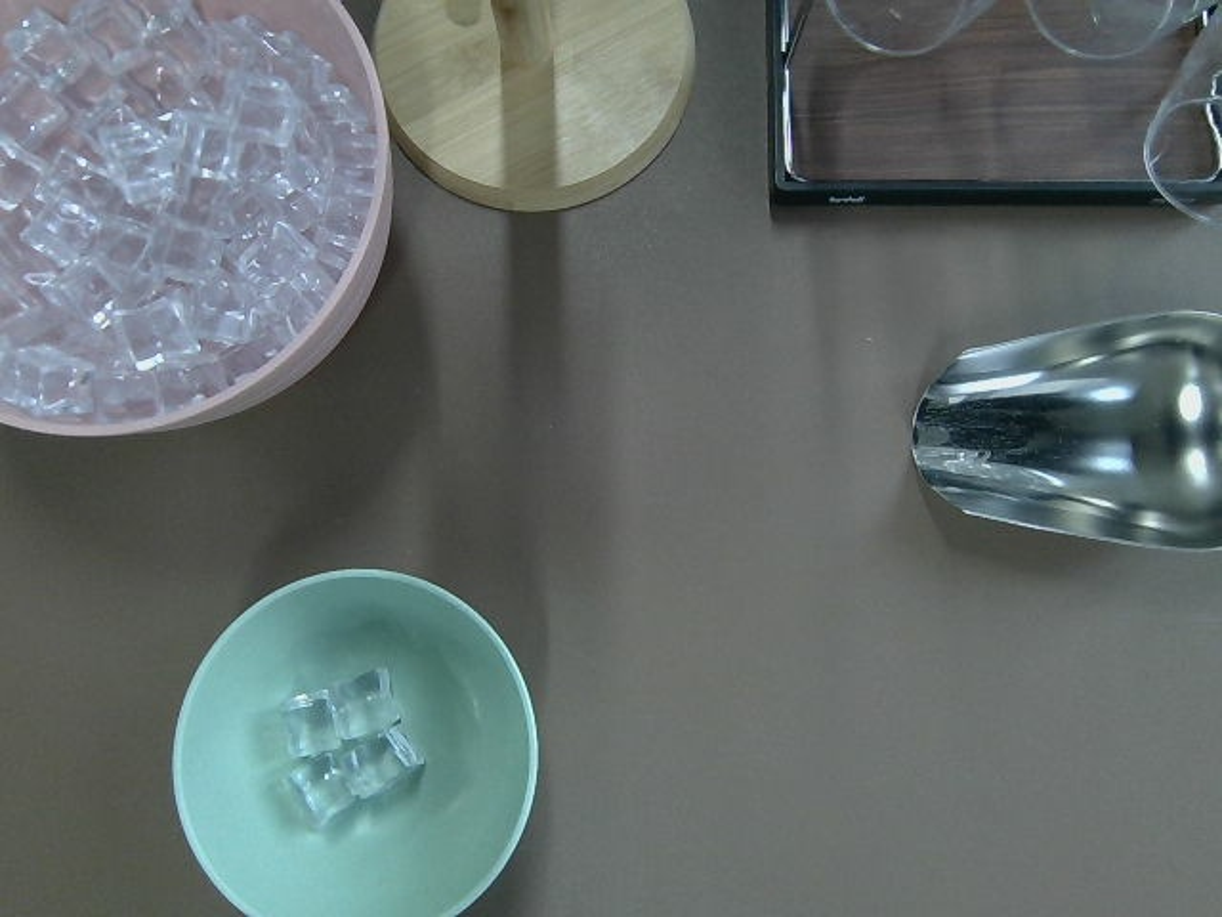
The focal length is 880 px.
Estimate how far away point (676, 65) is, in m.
0.408
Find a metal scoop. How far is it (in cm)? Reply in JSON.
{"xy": [1089, 430], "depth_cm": 36.7}
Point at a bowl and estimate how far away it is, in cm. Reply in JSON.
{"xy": [459, 765], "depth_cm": 38.1}
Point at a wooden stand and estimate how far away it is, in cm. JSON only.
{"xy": [535, 96], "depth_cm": 40.6}
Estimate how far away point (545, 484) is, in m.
0.395
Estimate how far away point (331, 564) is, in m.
0.393
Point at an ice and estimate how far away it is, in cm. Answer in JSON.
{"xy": [352, 755], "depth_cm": 37.5}
